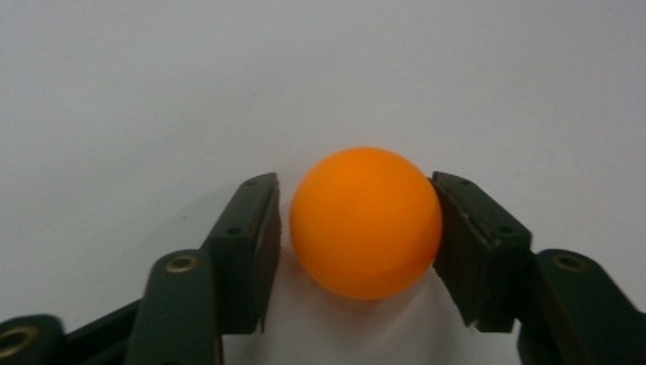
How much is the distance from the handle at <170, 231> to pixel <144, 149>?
There isn't a handle in this view.
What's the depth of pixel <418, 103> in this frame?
15.0 centimeters
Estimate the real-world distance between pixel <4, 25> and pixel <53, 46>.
2.3 centimeters
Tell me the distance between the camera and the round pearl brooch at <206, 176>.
I don't see the round pearl brooch anywhere in the frame.
